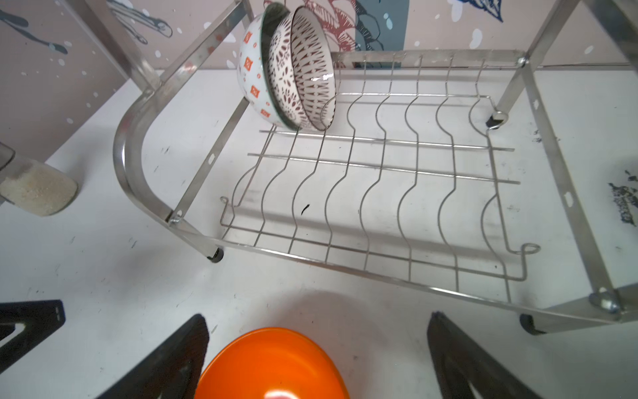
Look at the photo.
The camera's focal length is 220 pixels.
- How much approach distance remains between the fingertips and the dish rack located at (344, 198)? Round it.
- 7 in
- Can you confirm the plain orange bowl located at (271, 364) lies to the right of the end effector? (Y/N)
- N
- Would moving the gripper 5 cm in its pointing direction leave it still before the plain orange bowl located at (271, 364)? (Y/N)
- N
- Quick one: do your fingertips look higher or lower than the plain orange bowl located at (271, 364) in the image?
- higher
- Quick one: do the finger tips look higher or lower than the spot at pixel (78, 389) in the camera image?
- higher
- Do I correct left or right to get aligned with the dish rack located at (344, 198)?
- right
